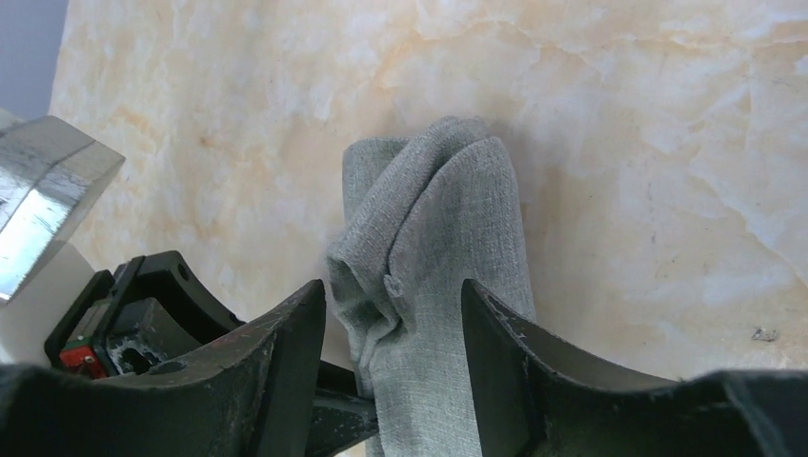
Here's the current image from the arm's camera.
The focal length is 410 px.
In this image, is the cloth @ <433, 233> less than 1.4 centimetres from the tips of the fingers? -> no
